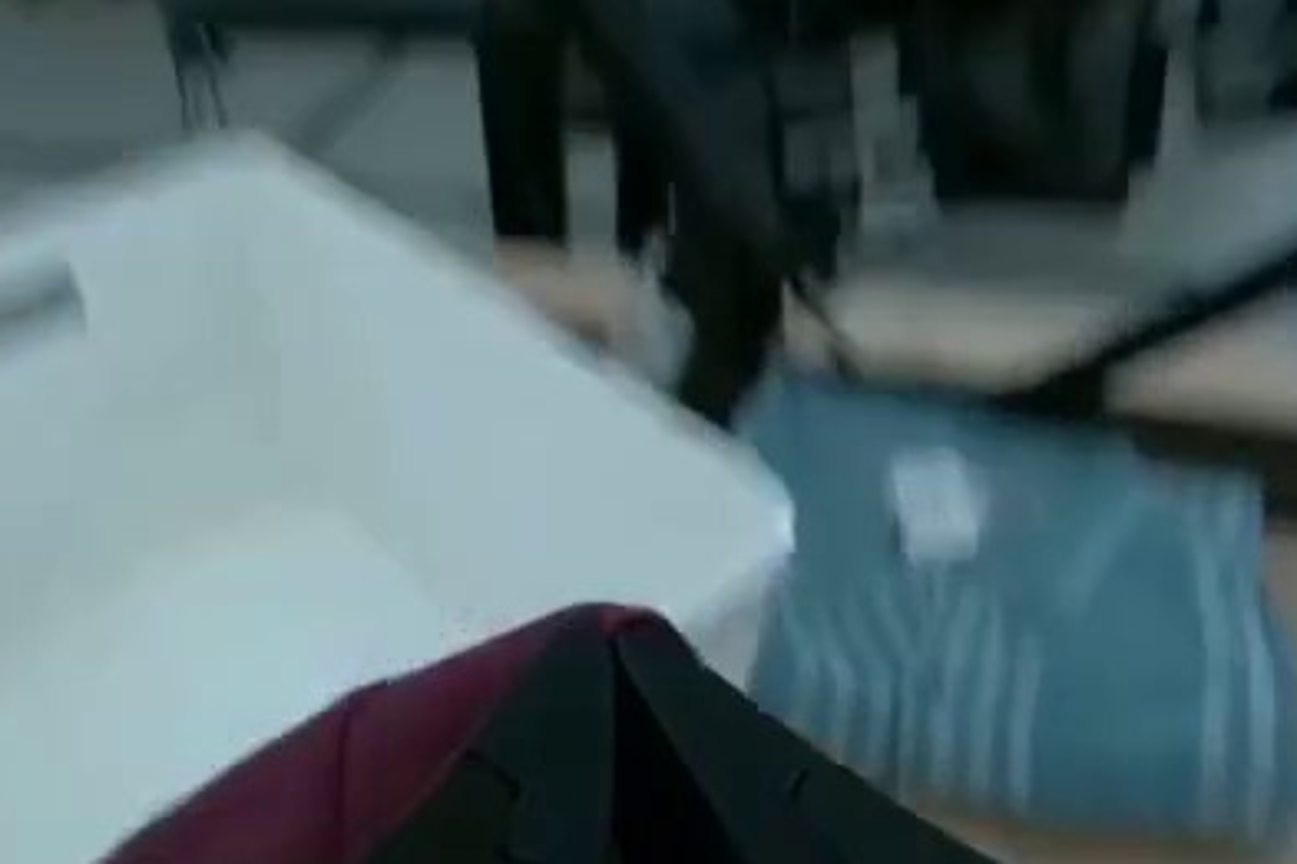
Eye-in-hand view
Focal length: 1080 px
1. In a selfie-style mirrored version of this photo, is the white tag at pixel (x=938, y=498) on the right side?
no
2. Which way should the camera pan to push the white tag at pixel (x=938, y=498) out of the frame as quickly as possible: right or left?
left
